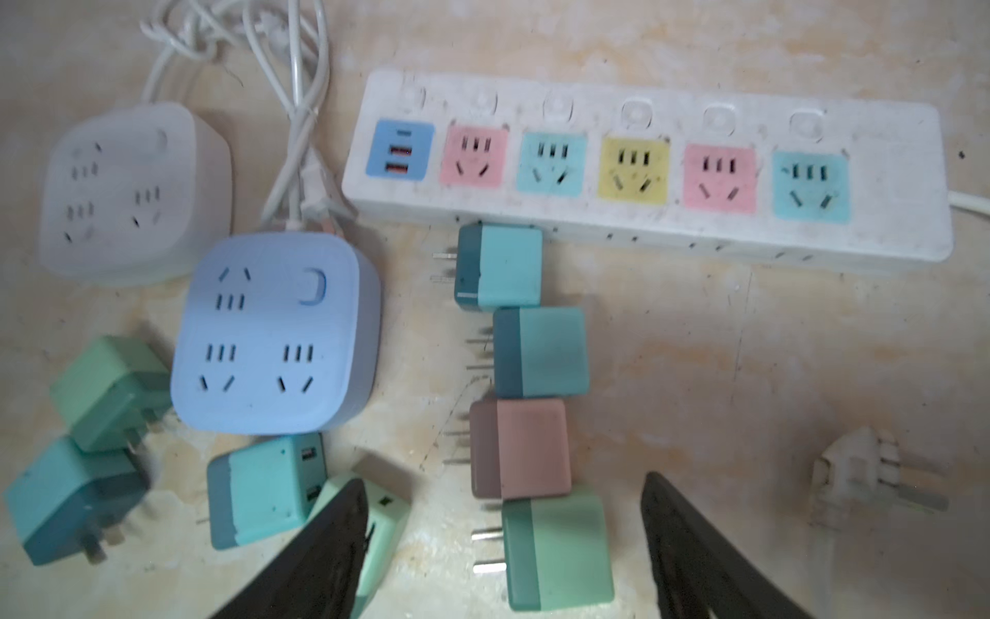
how far away is the teal plug at (111, 398) from the camera in this shot
Round it. 0.18 m
Is the blue square socket at (400, 143) leftward or rightward of the gripper? left
How far in the gripper's pointing direction does the power strip at (795, 181) lie beyond the fingertips? Round it. 0.11 m
You're trying to reach the teal plug at (111, 398). Move left or right? left
In the wrist camera image, what side-to-side and up-down translation aligns the tool tip with the power strip at (795, 181)? Round it. right 0.15 m; up 0.06 m
The blue square socket at (400, 143) — depth? Round it. 0.19 m
